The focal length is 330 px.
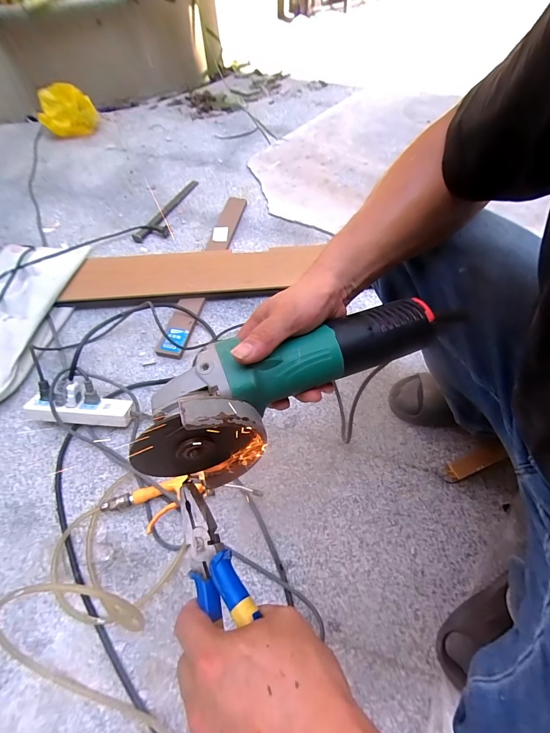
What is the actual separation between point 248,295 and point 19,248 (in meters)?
0.72

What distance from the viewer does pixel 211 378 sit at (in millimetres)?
268

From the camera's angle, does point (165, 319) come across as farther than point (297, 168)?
No

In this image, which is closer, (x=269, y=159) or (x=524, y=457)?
(x=524, y=457)

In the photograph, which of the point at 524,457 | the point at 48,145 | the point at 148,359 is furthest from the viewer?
the point at 48,145

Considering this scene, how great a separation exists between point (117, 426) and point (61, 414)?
0.358 ft

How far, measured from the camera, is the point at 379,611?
0.53 meters

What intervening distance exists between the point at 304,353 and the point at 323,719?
0.756 feet

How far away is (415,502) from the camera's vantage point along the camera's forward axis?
0.60m

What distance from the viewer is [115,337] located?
0.82 meters

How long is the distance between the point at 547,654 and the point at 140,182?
4.744ft

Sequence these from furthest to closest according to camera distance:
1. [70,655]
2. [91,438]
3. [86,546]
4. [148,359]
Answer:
[148,359] > [91,438] > [86,546] > [70,655]

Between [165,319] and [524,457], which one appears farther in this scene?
[165,319]

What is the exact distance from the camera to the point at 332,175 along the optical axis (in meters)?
1.17

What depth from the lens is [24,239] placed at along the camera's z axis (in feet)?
3.41

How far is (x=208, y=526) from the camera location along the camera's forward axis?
273 mm

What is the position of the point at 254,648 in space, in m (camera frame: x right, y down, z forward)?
(-0.013, 0.173, 0.202)

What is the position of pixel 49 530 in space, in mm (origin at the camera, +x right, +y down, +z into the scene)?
(-409, 298, 600)

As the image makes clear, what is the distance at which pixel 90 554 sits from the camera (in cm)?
58.1

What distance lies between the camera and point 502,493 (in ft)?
1.98

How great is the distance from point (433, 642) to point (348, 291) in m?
0.55

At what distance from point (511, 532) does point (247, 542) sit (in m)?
0.46

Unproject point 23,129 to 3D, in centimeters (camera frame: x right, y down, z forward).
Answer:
(-108.6, -102.3, 142.6)
